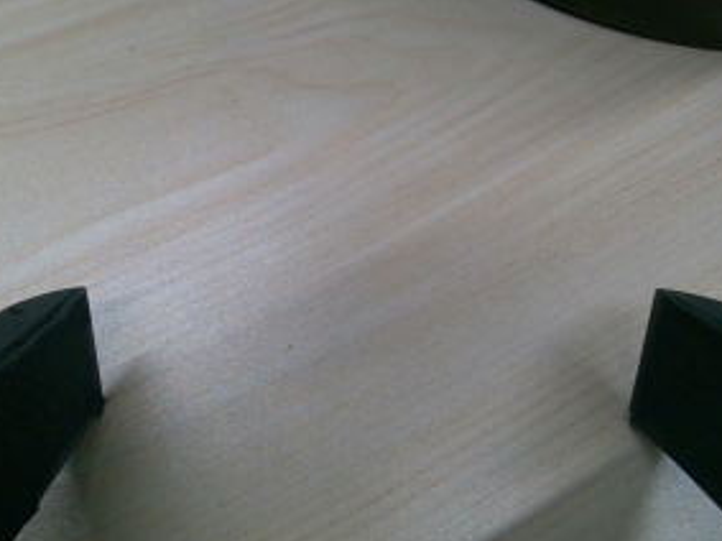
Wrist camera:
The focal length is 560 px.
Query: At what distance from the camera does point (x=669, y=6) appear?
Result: 13.8cm
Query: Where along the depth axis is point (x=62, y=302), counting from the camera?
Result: 7.7cm
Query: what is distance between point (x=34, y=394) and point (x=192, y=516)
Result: 3.4cm
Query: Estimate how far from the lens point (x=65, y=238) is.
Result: 10.7cm
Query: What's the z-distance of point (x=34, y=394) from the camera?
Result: 6.6cm
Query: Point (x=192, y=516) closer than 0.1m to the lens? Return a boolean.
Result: true
